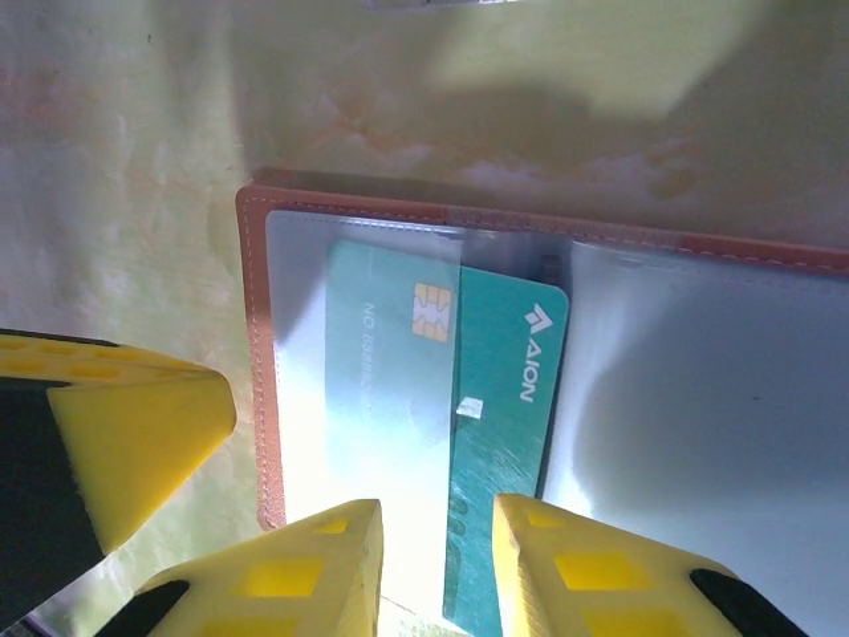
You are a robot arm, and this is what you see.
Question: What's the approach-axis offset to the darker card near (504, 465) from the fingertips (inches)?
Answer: about 0.5 in

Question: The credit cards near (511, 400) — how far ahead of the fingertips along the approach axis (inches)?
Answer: about 0.6 in

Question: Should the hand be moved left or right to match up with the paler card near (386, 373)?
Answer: left

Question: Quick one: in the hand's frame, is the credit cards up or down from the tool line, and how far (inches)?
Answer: 0.6 in up

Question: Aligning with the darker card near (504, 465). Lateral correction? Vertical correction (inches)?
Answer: 0.5 in to the right / 0.1 in up

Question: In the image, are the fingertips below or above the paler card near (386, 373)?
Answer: below

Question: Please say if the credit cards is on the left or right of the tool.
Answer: right

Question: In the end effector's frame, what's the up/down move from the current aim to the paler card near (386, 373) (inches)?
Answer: 0.5 in up

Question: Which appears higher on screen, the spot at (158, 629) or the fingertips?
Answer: the fingertips

